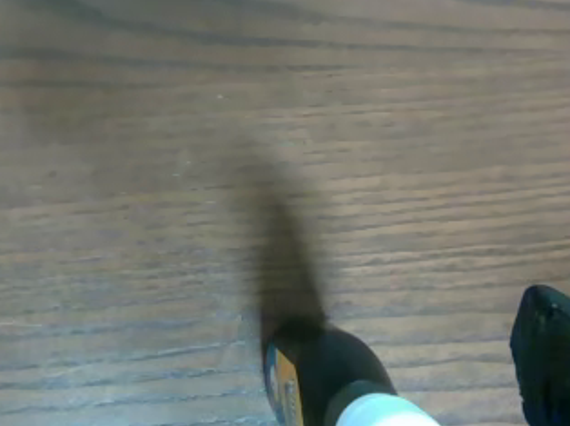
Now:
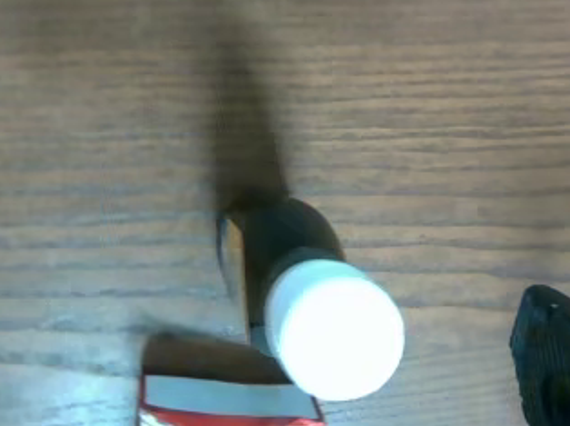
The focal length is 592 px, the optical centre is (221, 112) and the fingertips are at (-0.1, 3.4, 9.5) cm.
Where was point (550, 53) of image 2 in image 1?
[551, 173]
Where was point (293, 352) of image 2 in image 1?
out of view
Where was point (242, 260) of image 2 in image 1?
[298, 393]
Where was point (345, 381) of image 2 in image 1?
out of view
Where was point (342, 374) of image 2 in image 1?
out of view
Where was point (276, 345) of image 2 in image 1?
out of view
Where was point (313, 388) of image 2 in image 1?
out of view
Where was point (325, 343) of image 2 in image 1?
out of view
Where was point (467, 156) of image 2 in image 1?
[486, 274]
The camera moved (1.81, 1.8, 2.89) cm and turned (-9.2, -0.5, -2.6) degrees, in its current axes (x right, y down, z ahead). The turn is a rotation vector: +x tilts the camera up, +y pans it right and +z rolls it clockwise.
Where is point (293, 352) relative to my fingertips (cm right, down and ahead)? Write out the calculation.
In image 1: out of view, so can't triangulate
Depth by eye ≈ 13.8 cm
Right of the camera = (x − centre x) × depth / focal length = (293 − 221) × 13.8 / 592 = 1.7 cm
Down from the camera = (y − centre y) × depth / focal length = (352 − 112) × 13.8 / 592 = 5.6 cm
From the fingertips = (right, down, depth) − fingertips = (1.7, 5.6, 13.8) − (-0.1, 3.4, 9.5) = (1.8, 2.2, 4.3) cm
Is that point where the fingertips would close? no
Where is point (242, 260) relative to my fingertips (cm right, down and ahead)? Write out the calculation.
In image 1: (298, 393)
Lens distortion: small
Without the rotation = (298, 393) rotated by (9.2, 0.5, 2.6) degrees = (289, 287)
Shift in x = 289 − 242 = 47 px
Pixels from centre = 289 − 221 = 68 px
Depth = (focal length × move right − pixels from centre × move ahead) / shift = (592 × 1.81 − 68 × 2.89) / 47 = (1071.52 − 196.52) / 47 = 875 / 47 = 18.6 cm
Right of the camera = (x − centre x) × depth / focal length = (242 − 221) × 18.6 / 592 = 0.7 cm
Down from the camera = (y − centre y) × depth / focal length = (260 − 112) × 18.6 / 592 = 4.7 cm
From the fingertips = (right, down, depth) − fingertips = (0.7, 4.7, 18.6) − (-0.1, 3.4, 9.5) = (0.8, 1.3, 9.1) cm
Is that point where the fingertips would close? no
